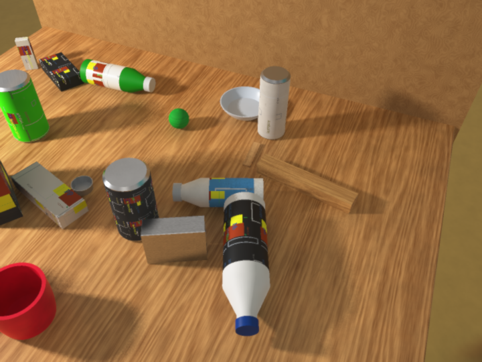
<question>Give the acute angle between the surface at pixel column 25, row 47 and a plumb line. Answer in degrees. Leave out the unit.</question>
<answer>0</answer>
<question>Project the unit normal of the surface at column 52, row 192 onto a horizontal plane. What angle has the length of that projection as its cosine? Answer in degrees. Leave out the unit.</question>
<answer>90</answer>
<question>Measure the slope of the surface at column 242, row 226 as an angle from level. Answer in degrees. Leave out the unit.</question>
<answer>9</answer>
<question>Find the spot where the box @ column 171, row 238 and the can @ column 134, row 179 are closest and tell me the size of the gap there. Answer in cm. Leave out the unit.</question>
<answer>1.4</answer>
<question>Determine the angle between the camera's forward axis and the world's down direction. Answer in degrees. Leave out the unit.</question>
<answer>44</answer>
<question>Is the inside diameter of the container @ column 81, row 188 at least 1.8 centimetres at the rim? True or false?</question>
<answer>True.</answer>
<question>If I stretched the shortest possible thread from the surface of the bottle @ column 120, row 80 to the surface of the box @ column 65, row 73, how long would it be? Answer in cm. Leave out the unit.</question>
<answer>0.6</answer>
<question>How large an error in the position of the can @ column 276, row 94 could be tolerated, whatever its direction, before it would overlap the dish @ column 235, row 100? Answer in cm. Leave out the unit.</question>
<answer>0.7</answer>
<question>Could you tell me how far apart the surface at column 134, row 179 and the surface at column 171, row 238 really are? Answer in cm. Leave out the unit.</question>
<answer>9.6</answer>
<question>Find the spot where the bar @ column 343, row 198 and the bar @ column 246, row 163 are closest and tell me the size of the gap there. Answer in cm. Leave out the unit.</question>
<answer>1.6</answer>
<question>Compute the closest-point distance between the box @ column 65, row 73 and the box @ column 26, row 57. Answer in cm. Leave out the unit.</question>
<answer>0.9</answer>
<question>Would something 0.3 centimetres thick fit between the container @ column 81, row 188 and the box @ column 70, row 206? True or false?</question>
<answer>True.</answer>
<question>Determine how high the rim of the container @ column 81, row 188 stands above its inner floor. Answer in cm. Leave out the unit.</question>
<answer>1.2</answer>
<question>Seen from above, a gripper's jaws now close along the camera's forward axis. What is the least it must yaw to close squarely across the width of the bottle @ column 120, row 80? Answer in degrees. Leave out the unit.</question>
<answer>19</answer>
